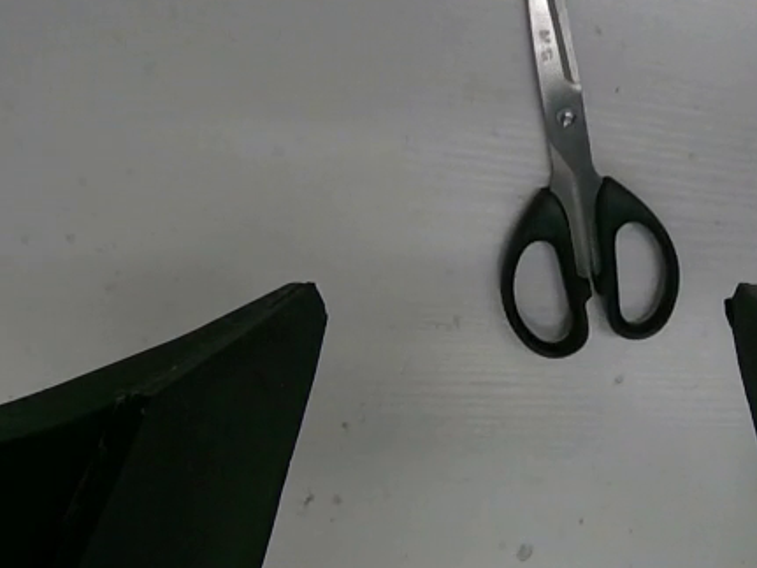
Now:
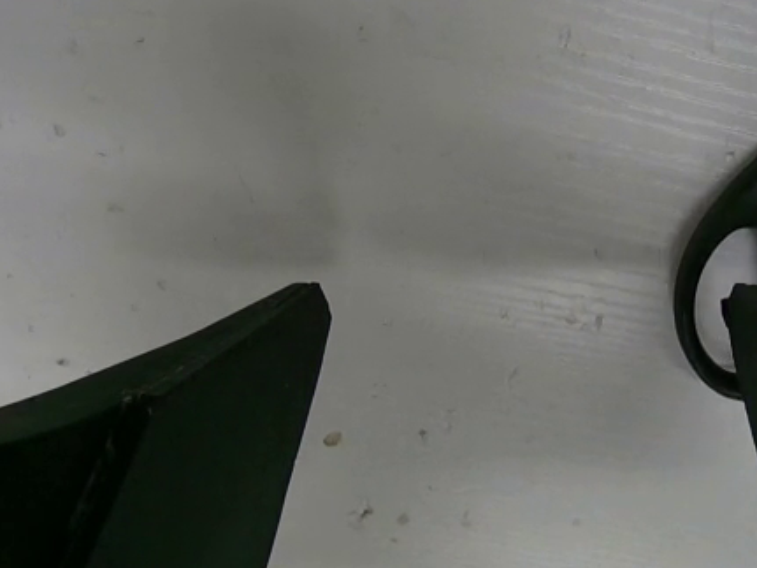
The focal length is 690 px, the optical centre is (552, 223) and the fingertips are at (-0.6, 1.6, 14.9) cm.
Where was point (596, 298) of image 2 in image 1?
[451, 305]
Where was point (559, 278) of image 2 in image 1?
[425, 295]
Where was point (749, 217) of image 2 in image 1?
[537, 234]
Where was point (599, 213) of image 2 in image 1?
[444, 247]
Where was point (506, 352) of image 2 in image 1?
[397, 353]
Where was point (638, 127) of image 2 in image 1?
[460, 187]
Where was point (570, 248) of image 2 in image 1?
[430, 273]
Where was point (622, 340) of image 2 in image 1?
[475, 332]
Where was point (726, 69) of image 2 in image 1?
[506, 146]
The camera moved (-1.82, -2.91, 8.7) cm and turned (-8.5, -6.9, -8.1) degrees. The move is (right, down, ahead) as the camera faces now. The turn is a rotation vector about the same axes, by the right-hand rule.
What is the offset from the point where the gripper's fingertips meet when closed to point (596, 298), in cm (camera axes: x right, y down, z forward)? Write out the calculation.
Match in image 1: (451, 305)
Lens distortion: small
Without the rotation = (451, 305) rotated by (8.5, 6.9, 8.1) degrees = (532, 193)
Shift in y = 193 - 298 = -105 px
Pixels from centre = 193 - 223 = -30 px
Depth = (focal length * move down - pixels from centre * move ahead) / shift = (690 * (-2.91) - (-30) * 8.7) / (-105) = (-2007.9 - (-261)) / (-105) = -1746.9 / (-105) = 16.6 cm
Right of the camera = (x - centre x) * depth / focal length = (596 - 552) * 16.6 / 690 = 1.1 cm
Down from the camera = (y - centre y) * depth / focal length = (298 - 223) * 16.6 / 690 = 1.8 cm
Offset = (right, down, depth) - fingertips = (1.1, 1.8, 16.6) - (-0.6, 1.6, 14.9) = (1.7, 0.2, 1.7) cm
Is that point where the fingertips would close? maybe
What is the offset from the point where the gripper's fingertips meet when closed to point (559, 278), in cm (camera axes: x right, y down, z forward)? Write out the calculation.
Match in image 1: (425, 295)
Lens distortion: small
Without the rotation = (425, 295) rotated by (8.5, 6.9, 8.1) degrees = (508, 180)
Shift in y = 180 - 278 = -98 px
Pixels from centre = 180 - 223 = -43 px
Depth = (focal length * move down - pixels from centre * move ahead) / shift = (690 * (-2.91) - (-43) * 8.7) / (-98) = (-2007.9 - (-374.1)) / (-98) = -1633.8 / (-98) = 16.7 cm
Right of the camera = (x - centre x) * depth / focal length = (559 - 552) * 16.7 / 690 = 0.2 cm
Down from the camera = (y - centre y) * depth / focal length = (278 - 223) * 16.7 / 690 = 1.3 cm
Offset = (right, down, depth) - fingertips = (0.2, 1.3, 16.7) - (-0.6, 1.6, 14.9) = (0.8, -0.3, 1.8) cm
Is that point where the fingertips would close? maybe
